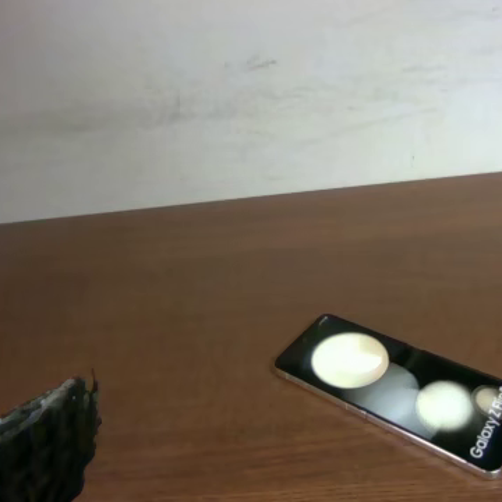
- How far do the fingertips need to slide left or right to match up with the phone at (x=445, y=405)?
- 8.5 centimeters right
- Distance of the phone from the lens?
- 29.4 centimeters
